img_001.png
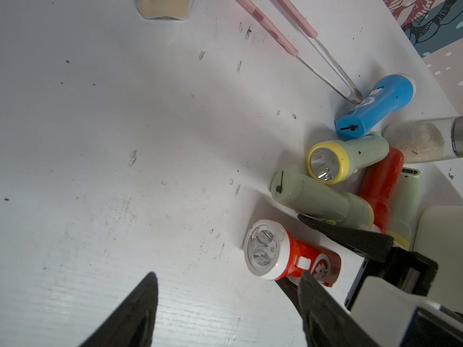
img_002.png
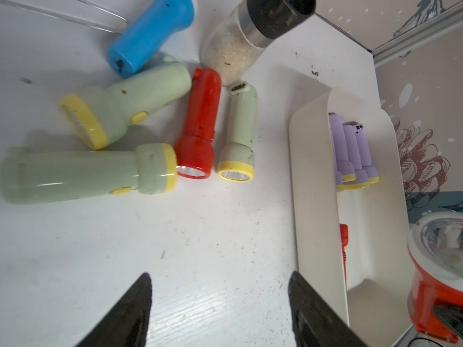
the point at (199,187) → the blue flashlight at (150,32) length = 16.0 cm
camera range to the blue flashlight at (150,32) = 18.5 cm
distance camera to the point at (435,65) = 57.8 cm
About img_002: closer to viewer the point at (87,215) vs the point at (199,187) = The point at (87,215)
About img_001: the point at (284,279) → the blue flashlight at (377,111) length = 21.7 cm
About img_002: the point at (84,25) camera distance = 18.2 cm
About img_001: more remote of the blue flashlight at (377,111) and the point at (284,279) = The blue flashlight at (377,111)
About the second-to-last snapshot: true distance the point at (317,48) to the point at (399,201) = 23.0 cm
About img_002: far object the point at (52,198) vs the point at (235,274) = The point at (235,274)
